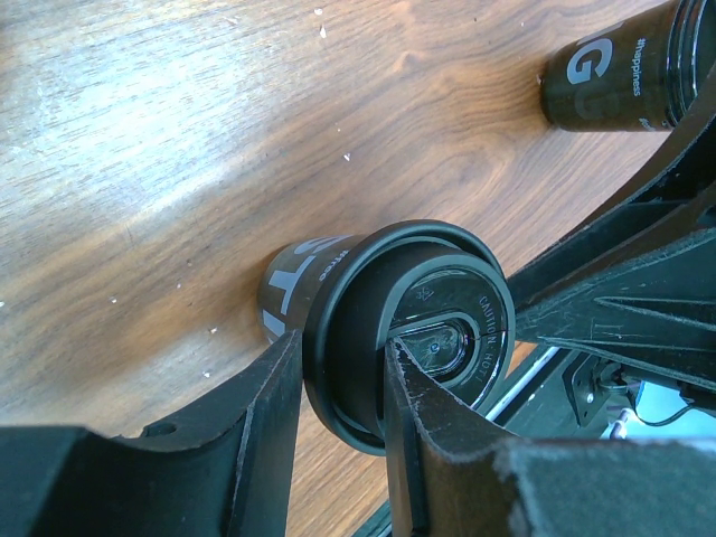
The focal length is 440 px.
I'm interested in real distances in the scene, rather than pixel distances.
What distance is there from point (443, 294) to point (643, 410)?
40.8cm

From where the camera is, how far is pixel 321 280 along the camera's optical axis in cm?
16.1

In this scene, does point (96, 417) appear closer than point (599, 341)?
No

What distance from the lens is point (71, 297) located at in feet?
0.58

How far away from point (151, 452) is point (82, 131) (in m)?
0.17

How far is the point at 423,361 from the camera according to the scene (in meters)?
0.15

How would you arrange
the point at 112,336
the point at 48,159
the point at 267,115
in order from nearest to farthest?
the point at 48,159 → the point at 112,336 → the point at 267,115

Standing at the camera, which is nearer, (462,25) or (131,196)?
(131,196)

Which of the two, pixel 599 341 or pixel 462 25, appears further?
pixel 462 25

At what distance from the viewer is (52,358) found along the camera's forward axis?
0.580 ft

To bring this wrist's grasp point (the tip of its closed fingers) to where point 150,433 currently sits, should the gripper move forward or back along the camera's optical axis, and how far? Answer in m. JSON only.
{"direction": "back", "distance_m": 0.078}

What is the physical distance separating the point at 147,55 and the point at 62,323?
11.7cm

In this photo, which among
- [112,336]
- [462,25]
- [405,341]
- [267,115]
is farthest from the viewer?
[462,25]

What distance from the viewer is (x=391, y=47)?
248 mm

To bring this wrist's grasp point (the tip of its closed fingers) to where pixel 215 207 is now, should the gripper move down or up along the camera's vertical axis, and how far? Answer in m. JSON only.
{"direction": "up", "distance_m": 0.055}

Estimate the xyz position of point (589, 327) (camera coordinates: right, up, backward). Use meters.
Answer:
(0.084, -0.021, -0.163)

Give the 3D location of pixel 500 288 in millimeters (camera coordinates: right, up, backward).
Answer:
(49, -6, -158)

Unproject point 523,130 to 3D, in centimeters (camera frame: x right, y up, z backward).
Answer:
(11.8, 10.6, -32.5)

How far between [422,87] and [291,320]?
0.569 ft

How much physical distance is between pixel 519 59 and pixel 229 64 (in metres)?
0.21

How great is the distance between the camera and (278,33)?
8.28 inches

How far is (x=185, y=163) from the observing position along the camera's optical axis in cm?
19.5

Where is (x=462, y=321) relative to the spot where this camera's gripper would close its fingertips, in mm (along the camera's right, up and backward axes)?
(43, 6, -10)

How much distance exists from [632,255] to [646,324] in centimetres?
3.0

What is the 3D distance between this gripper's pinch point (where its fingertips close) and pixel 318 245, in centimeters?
6.1

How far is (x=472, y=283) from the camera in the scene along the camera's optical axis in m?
0.15

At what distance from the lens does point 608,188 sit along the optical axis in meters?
0.41
